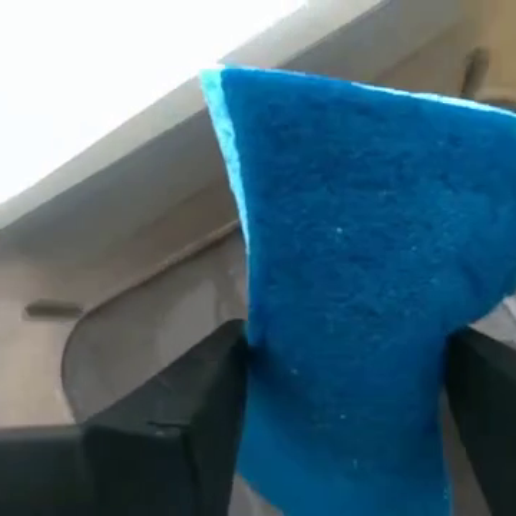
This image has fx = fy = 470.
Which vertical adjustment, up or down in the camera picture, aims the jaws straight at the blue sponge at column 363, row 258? up
